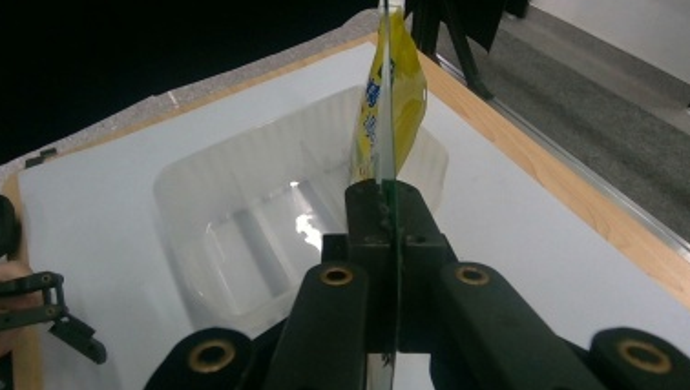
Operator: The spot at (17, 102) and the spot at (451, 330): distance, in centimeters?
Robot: I'd say 140.7 centimeters.
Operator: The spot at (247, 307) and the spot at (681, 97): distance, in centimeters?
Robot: I'd say 168.8 centimeters.
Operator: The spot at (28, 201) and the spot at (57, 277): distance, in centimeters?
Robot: I'd say 24.6 centimeters.
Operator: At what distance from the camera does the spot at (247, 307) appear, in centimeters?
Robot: The spot at (247, 307) sits about 36.5 centimeters away.
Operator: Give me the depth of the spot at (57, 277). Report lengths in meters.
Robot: Somewhere near 0.272 meters.
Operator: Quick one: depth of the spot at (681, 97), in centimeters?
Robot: 138.0 centimeters.
